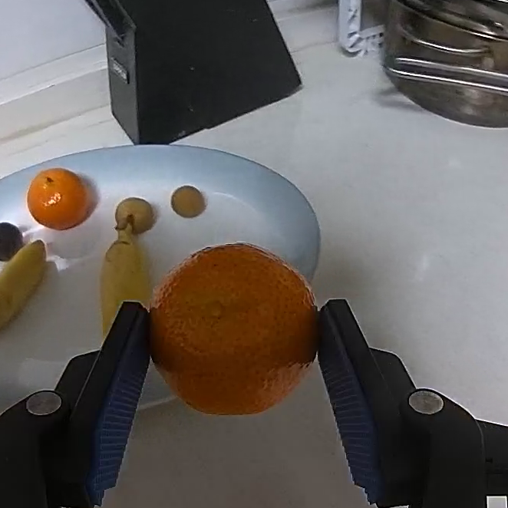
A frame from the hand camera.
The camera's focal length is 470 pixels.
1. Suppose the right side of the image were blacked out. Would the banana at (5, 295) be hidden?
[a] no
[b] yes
[a] no
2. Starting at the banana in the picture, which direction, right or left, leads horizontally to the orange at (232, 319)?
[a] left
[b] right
[b] right
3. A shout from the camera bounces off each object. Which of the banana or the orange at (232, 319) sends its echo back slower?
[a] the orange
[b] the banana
[b] the banana
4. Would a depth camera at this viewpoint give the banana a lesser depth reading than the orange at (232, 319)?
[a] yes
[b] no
[b] no
